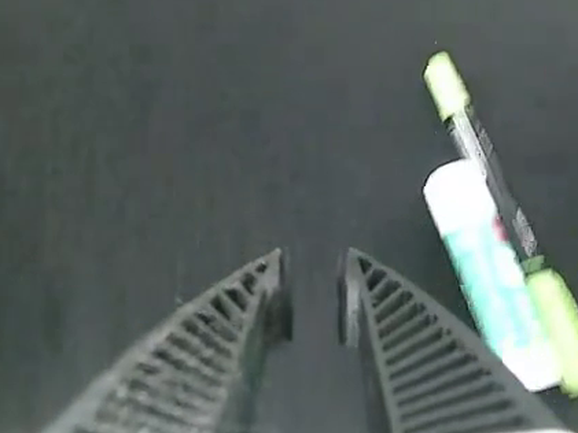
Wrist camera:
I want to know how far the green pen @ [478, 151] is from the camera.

The green pen @ [478, 151] sits about 0.239 m away.

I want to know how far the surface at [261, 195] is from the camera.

The surface at [261, 195] sits about 0.236 m away.

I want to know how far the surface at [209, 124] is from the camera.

The surface at [209, 124] sits about 0.246 m away.

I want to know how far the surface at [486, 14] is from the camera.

The surface at [486, 14] sits about 0.268 m away.

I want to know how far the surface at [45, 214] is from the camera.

The surface at [45, 214] sits about 0.232 m away.

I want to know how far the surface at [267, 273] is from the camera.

The surface at [267, 273] sits about 0.124 m away.

